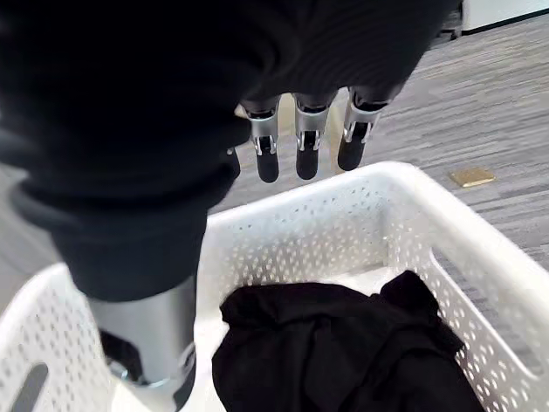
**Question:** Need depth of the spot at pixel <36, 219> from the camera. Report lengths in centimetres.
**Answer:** 5.7 centimetres

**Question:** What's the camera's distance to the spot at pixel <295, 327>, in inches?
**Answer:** 10.1 inches

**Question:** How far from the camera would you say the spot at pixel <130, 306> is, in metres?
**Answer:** 0.081 metres

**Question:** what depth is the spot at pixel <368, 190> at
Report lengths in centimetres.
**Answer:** 29.4 centimetres

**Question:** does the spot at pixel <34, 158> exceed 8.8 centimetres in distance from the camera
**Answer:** no

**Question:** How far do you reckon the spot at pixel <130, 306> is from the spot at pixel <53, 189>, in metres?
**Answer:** 0.043 metres

